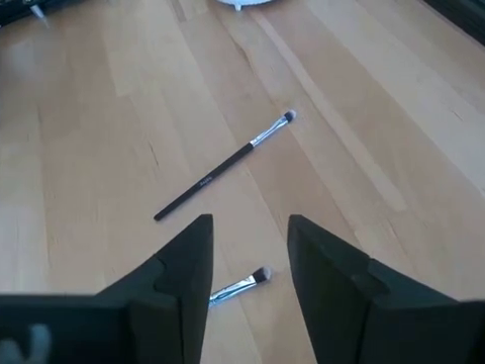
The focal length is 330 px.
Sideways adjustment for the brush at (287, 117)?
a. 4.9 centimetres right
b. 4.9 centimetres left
a
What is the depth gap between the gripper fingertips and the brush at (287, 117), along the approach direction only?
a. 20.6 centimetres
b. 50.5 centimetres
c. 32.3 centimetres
a
